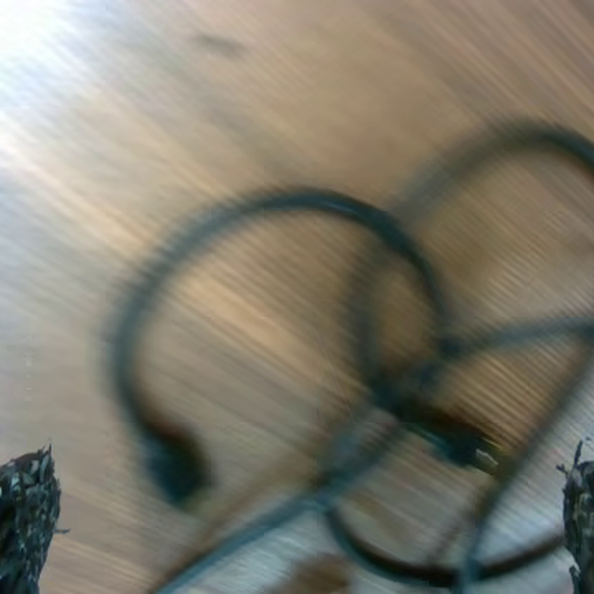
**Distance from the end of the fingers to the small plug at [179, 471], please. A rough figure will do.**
Approximately 10 centimeters.

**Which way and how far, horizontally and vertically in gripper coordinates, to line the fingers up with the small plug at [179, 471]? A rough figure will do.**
Left by 5 centimeters, down by 6 centimeters.

